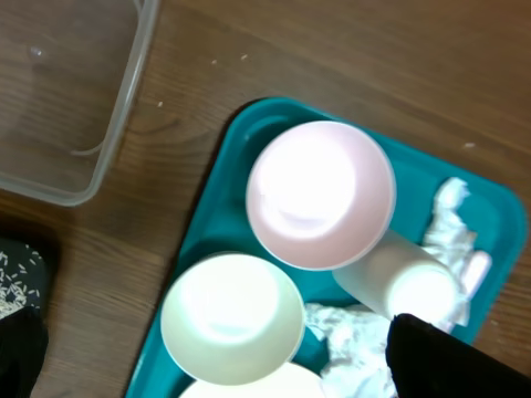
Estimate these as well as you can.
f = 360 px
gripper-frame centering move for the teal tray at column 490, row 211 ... 0.26 m to the right, 0.09 m down.
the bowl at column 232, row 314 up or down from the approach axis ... Down.
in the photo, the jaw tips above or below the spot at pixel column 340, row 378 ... Above.
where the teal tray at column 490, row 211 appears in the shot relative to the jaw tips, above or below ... Above.
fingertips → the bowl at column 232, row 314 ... 0.25 m.
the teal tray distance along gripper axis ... 0.23 m.
